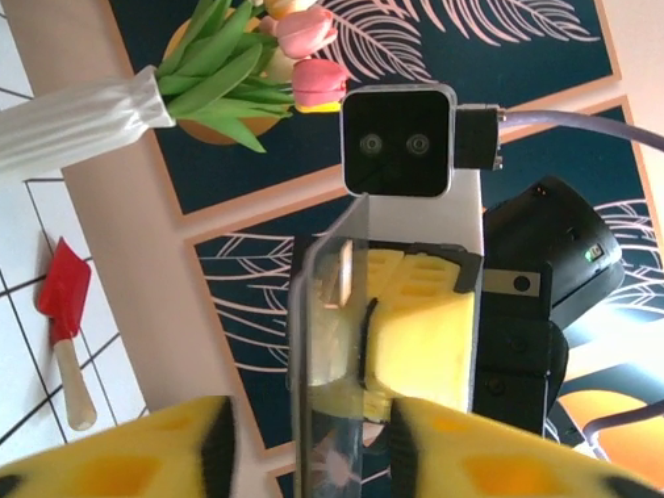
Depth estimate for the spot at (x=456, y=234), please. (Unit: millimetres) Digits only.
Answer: 205
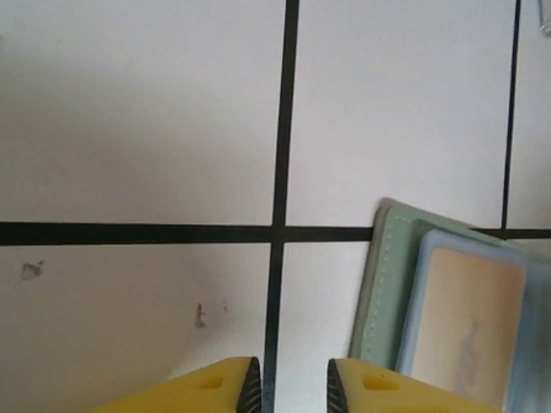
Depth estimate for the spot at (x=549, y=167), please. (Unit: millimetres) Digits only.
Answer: 190
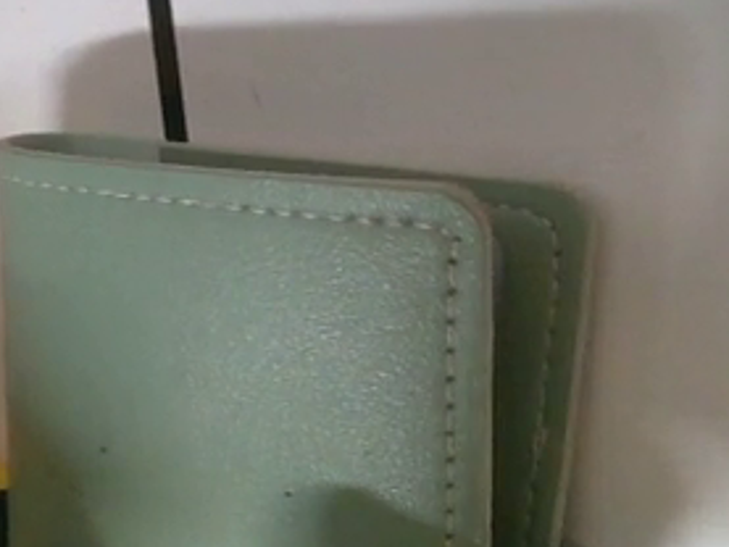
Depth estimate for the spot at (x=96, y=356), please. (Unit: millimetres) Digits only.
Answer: 122
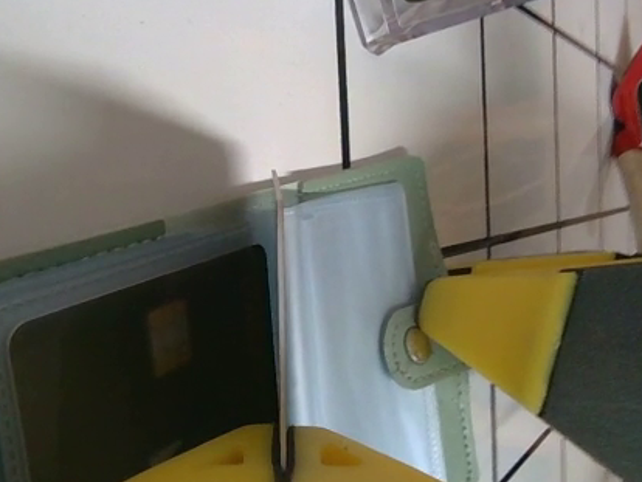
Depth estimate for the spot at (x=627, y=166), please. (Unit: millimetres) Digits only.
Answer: 414
